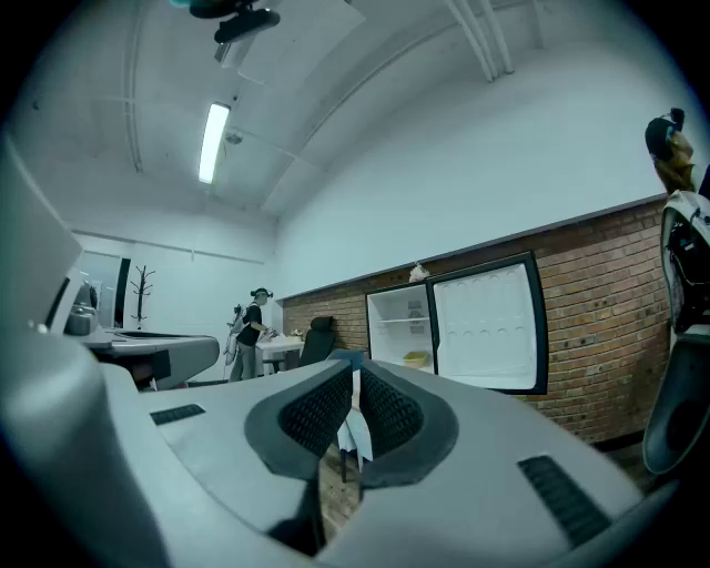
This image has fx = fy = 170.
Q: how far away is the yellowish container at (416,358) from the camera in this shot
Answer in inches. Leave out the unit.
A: 35.8
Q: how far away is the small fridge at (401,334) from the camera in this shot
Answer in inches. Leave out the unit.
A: 41.3
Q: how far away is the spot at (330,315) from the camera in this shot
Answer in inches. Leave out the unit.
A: 77.6
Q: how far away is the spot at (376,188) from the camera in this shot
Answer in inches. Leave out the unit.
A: 57.2
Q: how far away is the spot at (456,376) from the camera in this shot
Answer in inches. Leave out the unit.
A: 21.7
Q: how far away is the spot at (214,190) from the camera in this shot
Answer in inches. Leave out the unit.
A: 90.7
